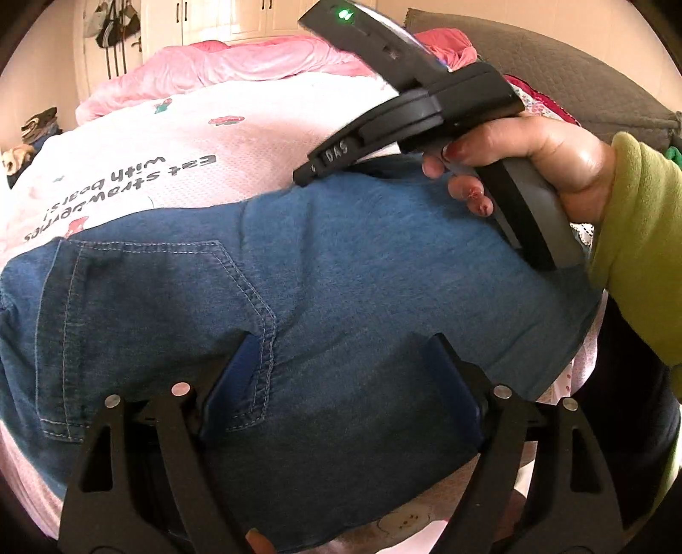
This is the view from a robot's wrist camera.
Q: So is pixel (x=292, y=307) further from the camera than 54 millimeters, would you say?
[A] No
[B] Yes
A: [B]
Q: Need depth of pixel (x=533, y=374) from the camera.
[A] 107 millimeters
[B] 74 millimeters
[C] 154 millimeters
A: [A]
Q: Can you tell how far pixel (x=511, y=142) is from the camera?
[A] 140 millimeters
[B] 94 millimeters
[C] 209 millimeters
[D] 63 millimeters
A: [B]
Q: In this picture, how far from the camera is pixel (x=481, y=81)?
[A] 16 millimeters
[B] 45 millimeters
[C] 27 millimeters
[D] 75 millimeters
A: [D]
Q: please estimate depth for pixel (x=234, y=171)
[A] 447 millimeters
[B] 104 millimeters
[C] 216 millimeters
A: [C]
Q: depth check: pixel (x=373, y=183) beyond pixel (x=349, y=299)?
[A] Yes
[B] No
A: [A]
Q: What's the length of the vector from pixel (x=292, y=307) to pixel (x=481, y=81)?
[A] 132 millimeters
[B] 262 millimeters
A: [A]
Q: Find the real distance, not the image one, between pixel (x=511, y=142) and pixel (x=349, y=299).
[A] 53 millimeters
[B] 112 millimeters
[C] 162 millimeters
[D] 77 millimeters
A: [B]
